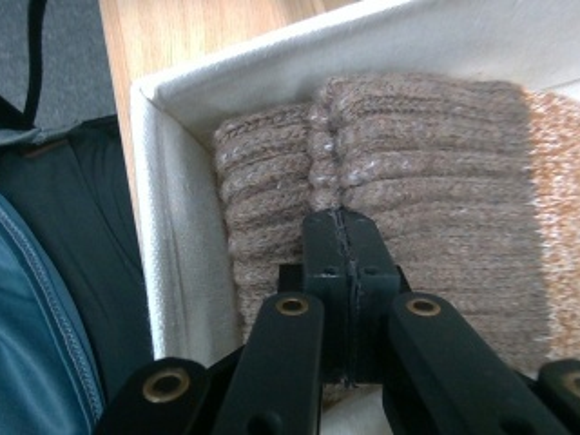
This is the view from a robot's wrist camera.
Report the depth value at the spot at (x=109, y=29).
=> 21.3 cm
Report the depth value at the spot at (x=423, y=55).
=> 10.1 cm
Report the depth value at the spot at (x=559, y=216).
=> 12.4 cm
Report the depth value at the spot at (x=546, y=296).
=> 12.3 cm
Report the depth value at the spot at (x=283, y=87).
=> 11.5 cm
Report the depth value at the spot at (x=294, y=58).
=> 10.3 cm
